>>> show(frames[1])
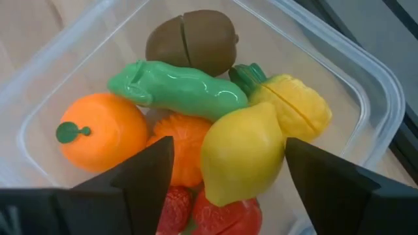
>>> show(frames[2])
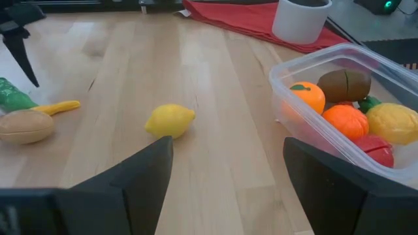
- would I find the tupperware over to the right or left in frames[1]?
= right
